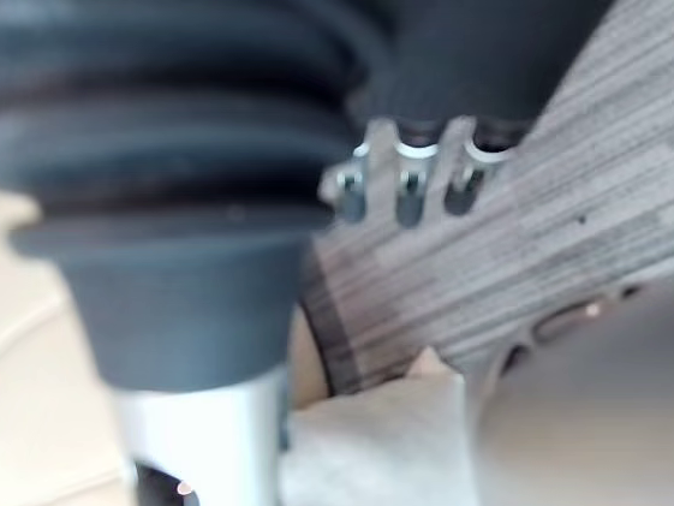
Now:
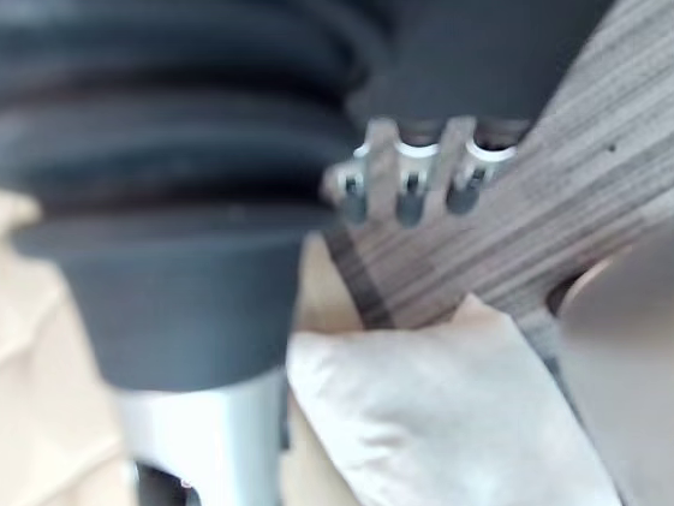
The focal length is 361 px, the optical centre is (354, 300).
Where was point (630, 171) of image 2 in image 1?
[596, 246]
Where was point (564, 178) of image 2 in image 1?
[530, 243]
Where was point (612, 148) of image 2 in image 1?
[582, 219]
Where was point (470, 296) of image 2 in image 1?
[428, 349]
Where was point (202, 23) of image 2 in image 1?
on the gripper
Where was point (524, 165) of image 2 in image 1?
[494, 223]
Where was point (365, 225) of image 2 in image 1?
[337, 261]
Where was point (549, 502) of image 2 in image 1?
out of view
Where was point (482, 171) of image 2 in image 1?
on the gripper
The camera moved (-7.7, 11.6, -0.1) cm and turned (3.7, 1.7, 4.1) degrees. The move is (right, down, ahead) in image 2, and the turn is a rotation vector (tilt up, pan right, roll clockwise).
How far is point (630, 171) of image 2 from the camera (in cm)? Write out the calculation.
Same point in image 1: (596, 246)
Lens distortion: small
Without the rotation = (596, 246) rotated by (-3.7, -1.7, -4.1) degrees = (575, 254)
Shift in y = 254 − 171 = 83 px
Pixels from centre = 254 − 300 = -46 px
Depth = (focal length × move down − pixels from centre × move ahead) ÷ shift = (361 × 11.6 − (-46) × (-0.1)) ÷ 83 = (4187.6 − 4.6) ÷ 83 = 4183 ÷ 83 = 50.4 cm
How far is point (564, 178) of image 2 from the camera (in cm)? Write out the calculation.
Same point in image 1: (530, 243)
Lens distortion: small
Without the rotation = (530, 243) rotated by (-3.7, -1.7, -4.1) degrees = (512, 256)
Shift in y = 256 − 178 = 78 px
Pixels from centre = 256 − 300 = -44 px
Depth = (focal length × move down − pixels from centre × move ahead) ÷ shift = (361 × 11.6 − (-44) × (-0.1)) ÷ 78 = (4187.6 − 4.4) ÷ 78 = 4183.2 ÷ 78 = 53.6 cm
